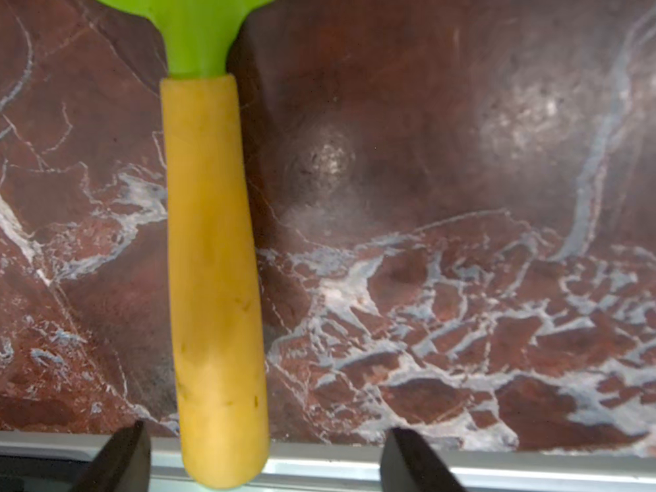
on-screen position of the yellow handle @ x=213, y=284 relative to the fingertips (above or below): Above.
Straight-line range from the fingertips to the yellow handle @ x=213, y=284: 1.3 in.
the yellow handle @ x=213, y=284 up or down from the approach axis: Up.
